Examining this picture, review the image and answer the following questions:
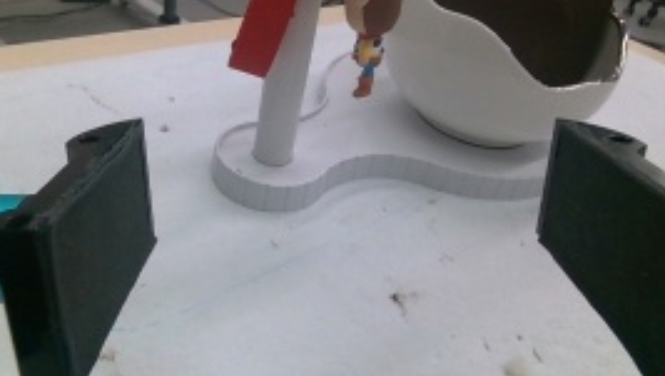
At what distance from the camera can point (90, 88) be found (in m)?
0.309

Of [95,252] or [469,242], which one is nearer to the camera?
[95,252]

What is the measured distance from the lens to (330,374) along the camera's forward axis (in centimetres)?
19.6

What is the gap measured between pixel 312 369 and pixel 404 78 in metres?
0.172

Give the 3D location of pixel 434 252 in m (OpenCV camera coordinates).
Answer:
(0.048, 0.030, 0.261)

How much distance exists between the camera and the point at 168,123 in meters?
0.298

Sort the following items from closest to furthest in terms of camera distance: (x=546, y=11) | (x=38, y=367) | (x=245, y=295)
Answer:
(x=38, y=367) < (x=245, y=295) < (x=546, y=11)

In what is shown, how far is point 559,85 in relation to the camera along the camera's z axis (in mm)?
315

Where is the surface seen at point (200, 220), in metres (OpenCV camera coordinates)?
(-0.060, 0.014, 0.242)

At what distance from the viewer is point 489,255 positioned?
0.268 m

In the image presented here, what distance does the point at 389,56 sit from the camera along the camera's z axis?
30.8 cm

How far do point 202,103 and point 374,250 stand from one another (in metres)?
0.144

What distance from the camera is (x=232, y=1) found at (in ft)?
7.118

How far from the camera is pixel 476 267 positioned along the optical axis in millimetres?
259

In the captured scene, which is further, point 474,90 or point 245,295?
point 474,90

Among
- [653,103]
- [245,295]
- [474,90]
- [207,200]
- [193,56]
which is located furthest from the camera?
[653,103]

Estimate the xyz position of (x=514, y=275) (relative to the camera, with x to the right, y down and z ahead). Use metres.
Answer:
(0.084, 0.040, 0.261)

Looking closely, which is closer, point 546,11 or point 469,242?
point 469,242

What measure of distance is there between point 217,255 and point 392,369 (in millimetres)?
83

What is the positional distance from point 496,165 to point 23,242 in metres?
0.279

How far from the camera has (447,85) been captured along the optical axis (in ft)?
0.929

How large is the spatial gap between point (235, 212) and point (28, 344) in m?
0.183
